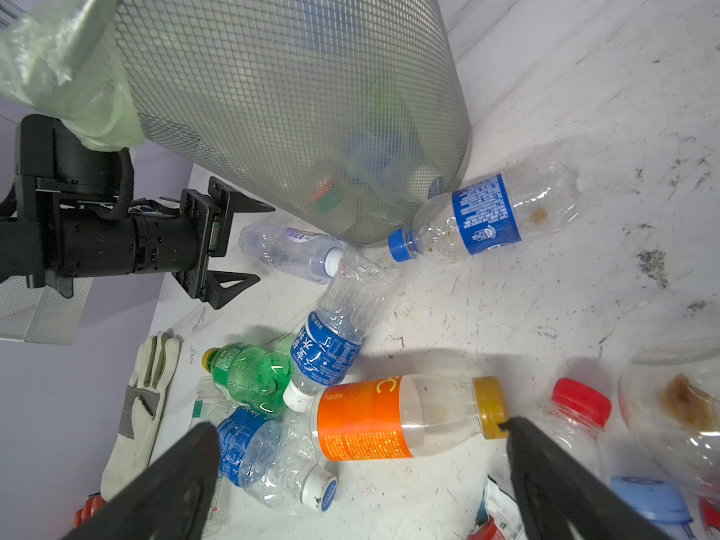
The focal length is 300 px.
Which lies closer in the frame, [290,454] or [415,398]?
[415,398]

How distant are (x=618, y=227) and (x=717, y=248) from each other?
5.4 centimetres

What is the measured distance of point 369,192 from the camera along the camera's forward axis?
25.8cm

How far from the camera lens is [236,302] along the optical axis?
0.481 m

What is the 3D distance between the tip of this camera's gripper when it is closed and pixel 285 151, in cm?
16.4

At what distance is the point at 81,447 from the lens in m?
0.545

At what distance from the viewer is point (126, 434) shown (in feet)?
1.770

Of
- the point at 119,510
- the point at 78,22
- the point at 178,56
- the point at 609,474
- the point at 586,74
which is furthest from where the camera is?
the point at 586,74

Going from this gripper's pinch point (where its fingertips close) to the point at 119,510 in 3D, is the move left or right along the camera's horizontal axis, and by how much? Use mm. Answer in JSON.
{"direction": "left", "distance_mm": 48}

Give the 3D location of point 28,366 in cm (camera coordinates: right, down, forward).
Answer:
(-54.5, 14.8, 49.8)

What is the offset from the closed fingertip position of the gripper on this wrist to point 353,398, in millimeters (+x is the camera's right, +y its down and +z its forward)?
(-5, 53, 164)

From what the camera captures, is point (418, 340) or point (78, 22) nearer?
point (78, 22)

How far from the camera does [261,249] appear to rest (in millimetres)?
412

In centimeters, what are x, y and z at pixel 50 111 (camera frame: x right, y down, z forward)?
(-15.0, -7.2, 14.4)

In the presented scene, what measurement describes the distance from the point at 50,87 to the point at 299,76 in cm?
11.0

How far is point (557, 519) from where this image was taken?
0.076 meters

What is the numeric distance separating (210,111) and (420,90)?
0.471ft

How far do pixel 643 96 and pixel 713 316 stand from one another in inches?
6.83

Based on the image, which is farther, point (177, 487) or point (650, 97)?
point (650, 97)

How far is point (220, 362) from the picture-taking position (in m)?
0.362

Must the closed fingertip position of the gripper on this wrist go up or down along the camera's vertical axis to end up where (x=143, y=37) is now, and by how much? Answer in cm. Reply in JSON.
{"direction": "up", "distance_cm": 13.7}

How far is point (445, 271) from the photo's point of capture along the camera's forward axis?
30.5 centimetres

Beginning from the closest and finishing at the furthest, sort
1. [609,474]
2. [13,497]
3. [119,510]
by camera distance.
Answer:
[119,510] < [609,474] < [13,497]

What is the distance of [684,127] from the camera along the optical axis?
23.2 centimetres

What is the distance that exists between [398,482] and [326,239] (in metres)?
0.235

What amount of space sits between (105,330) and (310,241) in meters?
0.508

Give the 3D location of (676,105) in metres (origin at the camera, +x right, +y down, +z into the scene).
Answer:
(0.251, -0.122, 0.238)
